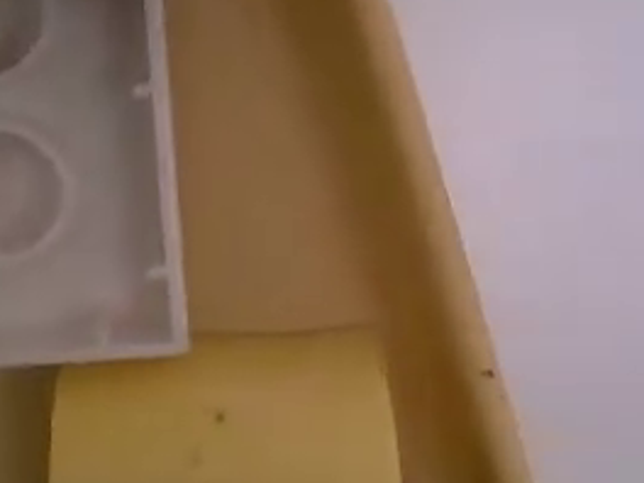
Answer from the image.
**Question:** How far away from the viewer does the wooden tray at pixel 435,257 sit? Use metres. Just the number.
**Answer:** 0.102

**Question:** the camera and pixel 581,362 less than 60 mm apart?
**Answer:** no

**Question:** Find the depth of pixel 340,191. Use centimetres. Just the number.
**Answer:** 10.0

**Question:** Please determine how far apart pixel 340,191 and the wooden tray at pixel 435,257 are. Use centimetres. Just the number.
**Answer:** 1.2

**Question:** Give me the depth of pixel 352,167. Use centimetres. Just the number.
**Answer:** 9.9

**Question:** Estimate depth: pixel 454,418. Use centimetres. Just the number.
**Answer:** 10.5

